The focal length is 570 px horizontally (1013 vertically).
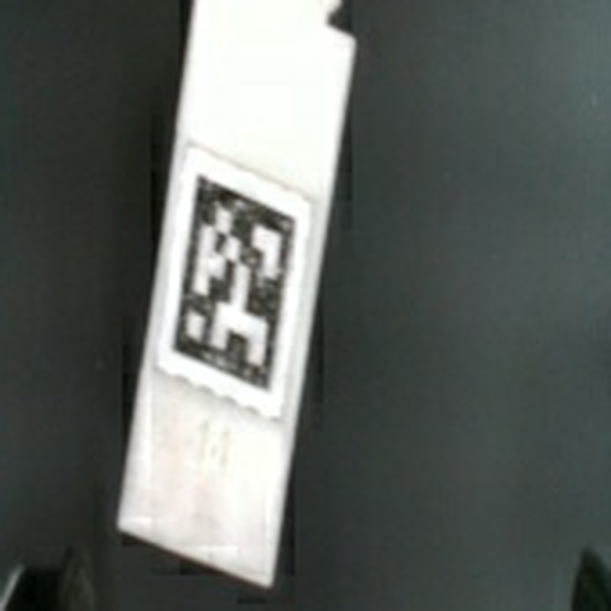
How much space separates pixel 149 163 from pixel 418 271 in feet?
0.22

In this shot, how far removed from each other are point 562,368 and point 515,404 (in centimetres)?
1.3

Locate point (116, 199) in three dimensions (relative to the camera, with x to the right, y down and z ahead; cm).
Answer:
(-4.6, -1.5, 13.8)

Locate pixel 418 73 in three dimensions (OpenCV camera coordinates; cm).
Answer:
(2.8, -3.2, 14.0)

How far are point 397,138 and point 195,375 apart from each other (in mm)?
62

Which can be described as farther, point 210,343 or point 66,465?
point 66,465

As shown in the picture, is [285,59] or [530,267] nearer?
[285,59]

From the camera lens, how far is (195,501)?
4.33 inches

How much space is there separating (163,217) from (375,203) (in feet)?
0.17

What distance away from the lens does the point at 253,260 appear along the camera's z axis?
0.360 feet

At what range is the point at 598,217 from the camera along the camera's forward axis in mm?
143

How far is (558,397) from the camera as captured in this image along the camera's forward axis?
0.473 ft

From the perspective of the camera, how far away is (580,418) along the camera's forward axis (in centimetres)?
14.5

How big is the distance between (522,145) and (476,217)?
0.049 ft

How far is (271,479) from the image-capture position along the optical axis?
4.35 inches

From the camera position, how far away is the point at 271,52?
0.11 m

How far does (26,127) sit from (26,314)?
0.083 feet

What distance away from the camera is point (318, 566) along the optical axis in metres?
0.14

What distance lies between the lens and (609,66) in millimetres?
141

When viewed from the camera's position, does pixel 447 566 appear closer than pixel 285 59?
No

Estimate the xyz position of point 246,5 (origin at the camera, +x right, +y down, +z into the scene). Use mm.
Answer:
(-11, -32, 108)
